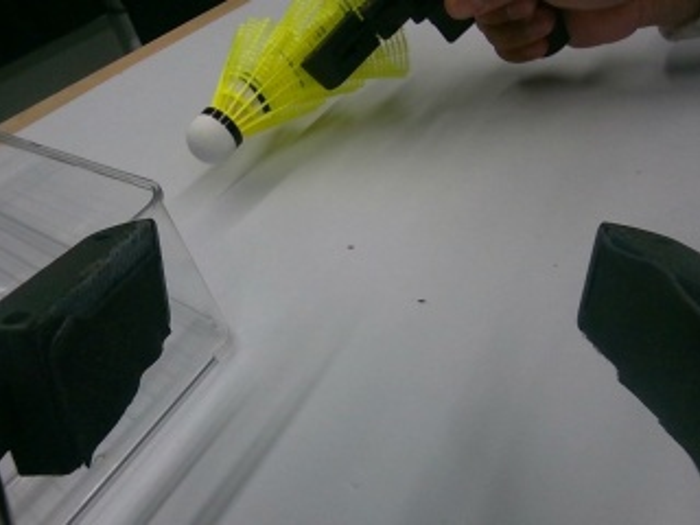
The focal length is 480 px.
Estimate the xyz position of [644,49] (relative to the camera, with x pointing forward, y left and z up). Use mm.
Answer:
(325, -200, 145)

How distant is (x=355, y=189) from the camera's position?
0.263 m

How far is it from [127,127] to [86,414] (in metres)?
0.346

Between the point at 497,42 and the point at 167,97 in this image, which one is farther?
the point at 167,97

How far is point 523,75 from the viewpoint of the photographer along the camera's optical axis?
1.063 feet

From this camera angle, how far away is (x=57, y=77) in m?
1.591

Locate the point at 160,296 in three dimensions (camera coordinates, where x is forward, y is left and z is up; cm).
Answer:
(9.1, 3.7, -0.7)

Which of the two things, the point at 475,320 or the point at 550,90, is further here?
the point at 550,90

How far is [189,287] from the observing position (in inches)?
6.78

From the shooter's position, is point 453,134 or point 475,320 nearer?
point 475,320

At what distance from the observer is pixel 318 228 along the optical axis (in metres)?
0.244

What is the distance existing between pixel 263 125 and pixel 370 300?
0.132m

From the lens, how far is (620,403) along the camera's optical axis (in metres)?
0.157

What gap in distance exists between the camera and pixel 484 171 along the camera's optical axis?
25.5cm

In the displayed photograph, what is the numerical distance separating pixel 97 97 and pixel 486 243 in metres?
0.377

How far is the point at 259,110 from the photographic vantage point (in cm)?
26.7

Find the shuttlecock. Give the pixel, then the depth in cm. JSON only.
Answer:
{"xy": [283, 71], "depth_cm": 26.7}

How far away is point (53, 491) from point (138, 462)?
0.030m
